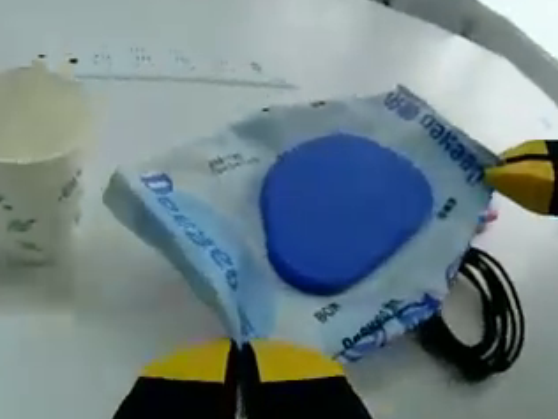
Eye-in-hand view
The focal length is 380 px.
Give the depth of the spot at x=408, y=193 relative to the camera. -> 0.193 meters
How far from the camera would you say the spot at x=497, y=336 is? -> 0.238 meters
Need depth of the spot at x=209, y=159 from the camera. -> 0.152 meters
Of the two, the spot at x=105, y=175 and the spot at x=361, y=347, which one is farther back? -> the spot at x=105, y=175
Quick one: the spot at x=301, y=126 or the spot at x=472, y=7, which is farther out from the camera? -> the spot at x=472, y=7
